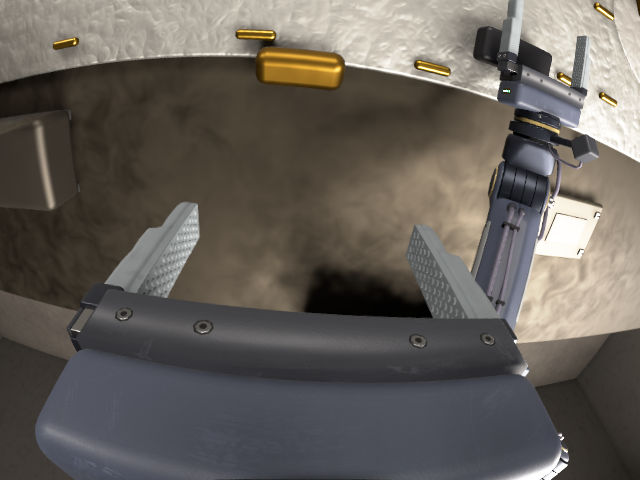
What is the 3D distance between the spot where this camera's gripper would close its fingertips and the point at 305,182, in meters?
0.31

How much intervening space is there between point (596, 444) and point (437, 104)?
2987 mm

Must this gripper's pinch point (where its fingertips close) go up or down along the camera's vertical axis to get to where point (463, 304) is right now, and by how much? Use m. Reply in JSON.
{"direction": "down", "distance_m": 0.029}

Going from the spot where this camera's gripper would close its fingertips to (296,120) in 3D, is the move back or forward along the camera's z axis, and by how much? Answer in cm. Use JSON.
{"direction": "forward", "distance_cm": 25.5}

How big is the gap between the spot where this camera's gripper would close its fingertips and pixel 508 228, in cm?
25.9

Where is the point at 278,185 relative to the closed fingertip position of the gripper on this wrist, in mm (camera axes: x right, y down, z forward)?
(-53, -75, 302)

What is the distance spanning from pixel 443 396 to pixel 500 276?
29.7 centimetres

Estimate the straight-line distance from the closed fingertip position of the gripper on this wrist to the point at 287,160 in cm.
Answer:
30.5

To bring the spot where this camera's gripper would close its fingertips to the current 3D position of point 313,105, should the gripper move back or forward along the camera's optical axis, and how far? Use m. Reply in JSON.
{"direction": "forward", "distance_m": 0.245}

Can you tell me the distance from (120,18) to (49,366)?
2.57 meters

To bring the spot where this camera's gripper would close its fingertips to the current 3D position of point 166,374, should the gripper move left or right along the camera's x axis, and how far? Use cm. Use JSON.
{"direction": "left", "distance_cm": 2.3}

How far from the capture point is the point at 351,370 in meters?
0.06

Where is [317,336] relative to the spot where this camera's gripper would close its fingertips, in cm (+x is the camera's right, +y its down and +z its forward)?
(0.7, 2.7, -9.3)

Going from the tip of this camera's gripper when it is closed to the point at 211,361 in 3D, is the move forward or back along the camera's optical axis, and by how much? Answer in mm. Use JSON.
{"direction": "back", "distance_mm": 103}

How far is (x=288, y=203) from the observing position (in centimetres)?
48.0

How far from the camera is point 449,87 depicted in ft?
1.27

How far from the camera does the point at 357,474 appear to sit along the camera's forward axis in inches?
1.68

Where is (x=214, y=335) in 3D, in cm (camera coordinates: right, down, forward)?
(-2.3, 2.1, 6.7)

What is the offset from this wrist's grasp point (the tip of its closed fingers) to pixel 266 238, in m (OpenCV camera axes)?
(-0.078, 0.003, 0.346)

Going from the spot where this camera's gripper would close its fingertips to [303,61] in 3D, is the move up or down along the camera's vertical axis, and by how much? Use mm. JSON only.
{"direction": "up", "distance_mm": 202}
